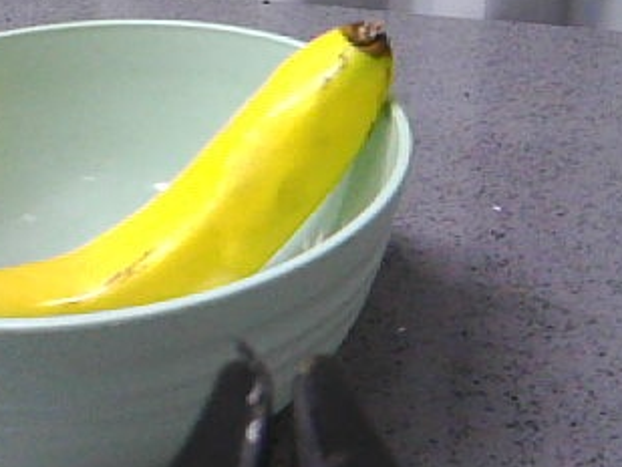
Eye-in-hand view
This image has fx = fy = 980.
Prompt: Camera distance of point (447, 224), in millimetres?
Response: 435 millimetres

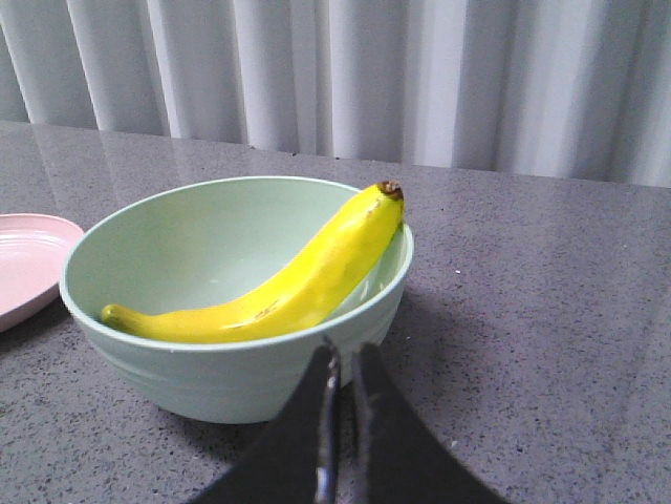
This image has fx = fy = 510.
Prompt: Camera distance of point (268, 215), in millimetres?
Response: 388 millimetres

